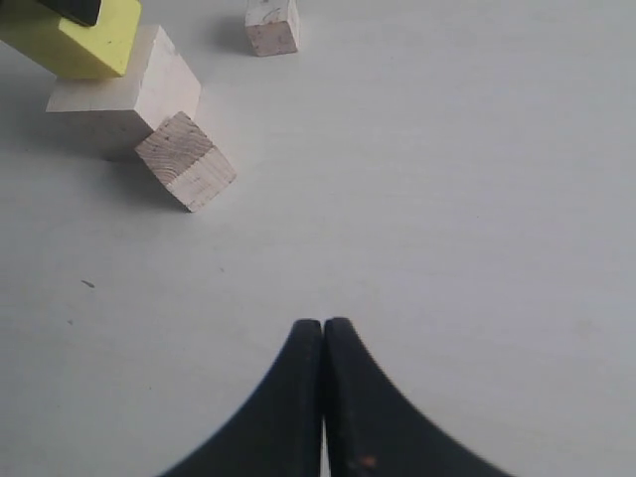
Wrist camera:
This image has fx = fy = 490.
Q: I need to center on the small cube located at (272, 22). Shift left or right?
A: Left.
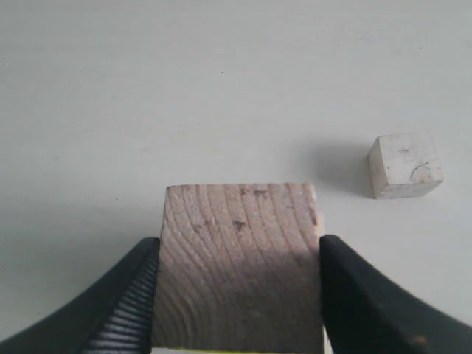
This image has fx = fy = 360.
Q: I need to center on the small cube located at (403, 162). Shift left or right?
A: Right.
